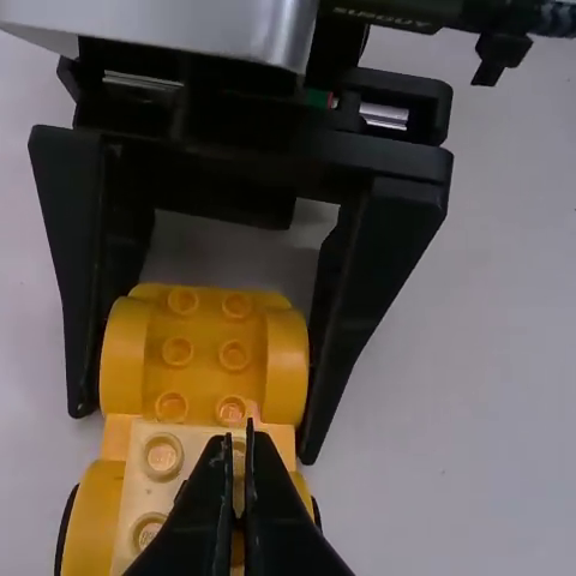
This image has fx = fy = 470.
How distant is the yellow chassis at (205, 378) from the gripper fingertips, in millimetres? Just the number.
33
